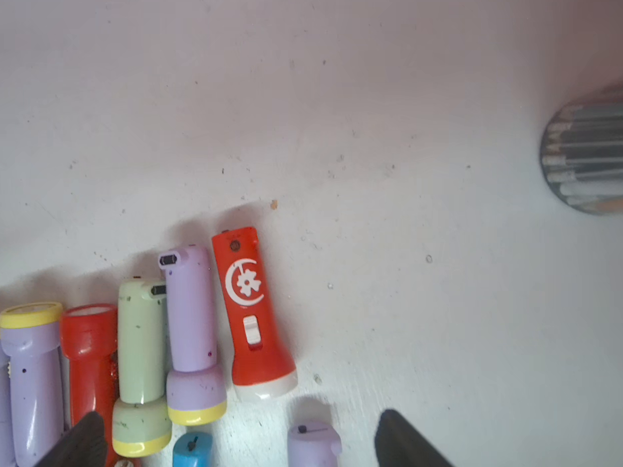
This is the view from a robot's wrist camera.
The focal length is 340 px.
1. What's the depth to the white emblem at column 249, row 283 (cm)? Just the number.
24.4
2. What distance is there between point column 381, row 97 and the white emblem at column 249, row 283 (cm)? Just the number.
17.8
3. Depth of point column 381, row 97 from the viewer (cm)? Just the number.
29.4
